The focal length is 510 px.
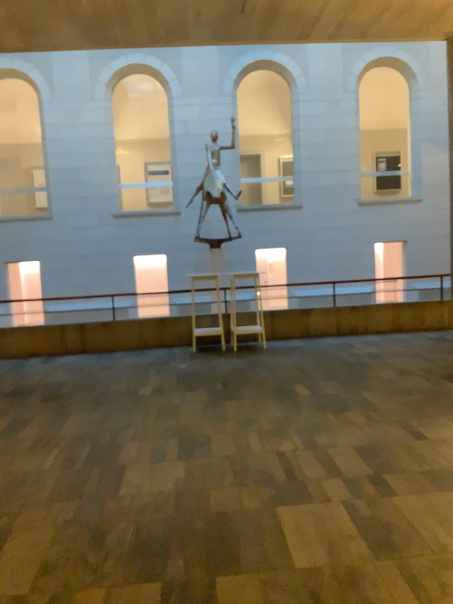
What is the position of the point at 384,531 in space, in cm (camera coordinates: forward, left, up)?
(271, -85, -126)

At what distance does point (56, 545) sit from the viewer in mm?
2713

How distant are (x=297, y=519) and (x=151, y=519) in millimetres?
840

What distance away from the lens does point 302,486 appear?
325cm

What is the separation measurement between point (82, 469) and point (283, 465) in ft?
4.71

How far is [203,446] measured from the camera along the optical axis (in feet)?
13.0

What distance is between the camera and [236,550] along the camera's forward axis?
2605 mm

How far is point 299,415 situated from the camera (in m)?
4.55

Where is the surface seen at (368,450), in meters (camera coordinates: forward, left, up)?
(3.74, -1.06, -1.15)

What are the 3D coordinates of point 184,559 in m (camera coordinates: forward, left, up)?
(2.55, 0.21, -1.33)

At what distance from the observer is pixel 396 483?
10.6ft

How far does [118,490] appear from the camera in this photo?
3.29 m

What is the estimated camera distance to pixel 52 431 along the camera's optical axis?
4.43 m

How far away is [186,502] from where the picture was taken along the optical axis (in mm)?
3094
